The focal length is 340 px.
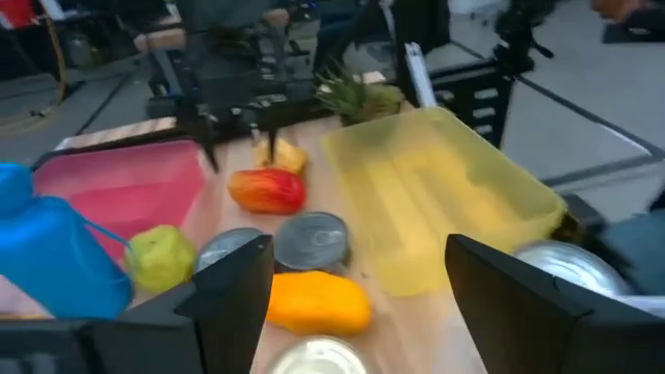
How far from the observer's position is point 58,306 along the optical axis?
12.80 inches

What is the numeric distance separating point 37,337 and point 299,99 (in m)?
0.373

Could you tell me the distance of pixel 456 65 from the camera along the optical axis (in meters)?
0.728

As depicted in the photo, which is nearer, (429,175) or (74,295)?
(74,295)

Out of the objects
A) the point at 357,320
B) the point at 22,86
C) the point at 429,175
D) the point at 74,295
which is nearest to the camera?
the point at 357,320

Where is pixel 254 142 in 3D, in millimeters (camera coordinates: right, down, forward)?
(-151, -89, 630)

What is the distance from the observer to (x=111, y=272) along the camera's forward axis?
0.353 metres

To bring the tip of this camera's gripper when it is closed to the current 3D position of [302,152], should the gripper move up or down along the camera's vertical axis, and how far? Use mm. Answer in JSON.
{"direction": "up", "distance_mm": 78}

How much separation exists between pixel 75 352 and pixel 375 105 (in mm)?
518

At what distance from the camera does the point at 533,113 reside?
2.175 m

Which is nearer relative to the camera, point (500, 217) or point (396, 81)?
point (500, 217)

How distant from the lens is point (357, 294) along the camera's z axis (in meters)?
0.303

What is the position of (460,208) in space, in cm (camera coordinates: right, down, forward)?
(15.6, 2.2, 41.5)

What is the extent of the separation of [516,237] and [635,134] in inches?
85.99

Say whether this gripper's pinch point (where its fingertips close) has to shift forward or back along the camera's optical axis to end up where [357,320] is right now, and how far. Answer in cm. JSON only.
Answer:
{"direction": "forward", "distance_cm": 18.1}

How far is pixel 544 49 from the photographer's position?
0.680 m

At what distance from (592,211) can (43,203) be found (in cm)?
50.3

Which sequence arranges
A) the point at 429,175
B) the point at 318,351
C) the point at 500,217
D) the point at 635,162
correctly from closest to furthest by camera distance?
the point at 318,351
the point at 500,217
the point at 429,175
the point at 635,162

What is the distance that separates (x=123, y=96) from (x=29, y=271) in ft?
12.398

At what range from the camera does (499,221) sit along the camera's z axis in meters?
0.388

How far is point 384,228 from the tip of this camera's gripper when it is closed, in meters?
0.304

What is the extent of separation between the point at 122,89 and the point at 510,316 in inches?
169.50

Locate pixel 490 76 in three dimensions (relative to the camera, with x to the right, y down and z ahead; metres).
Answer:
(0.320, -0.233, 0.684)

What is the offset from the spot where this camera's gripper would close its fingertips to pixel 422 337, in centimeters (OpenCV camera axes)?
(6.8, 11.2, 18.9)

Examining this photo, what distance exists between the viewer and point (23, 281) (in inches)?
11.79

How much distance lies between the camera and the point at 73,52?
3.689m

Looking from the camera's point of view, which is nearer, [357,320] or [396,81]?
[357,320]
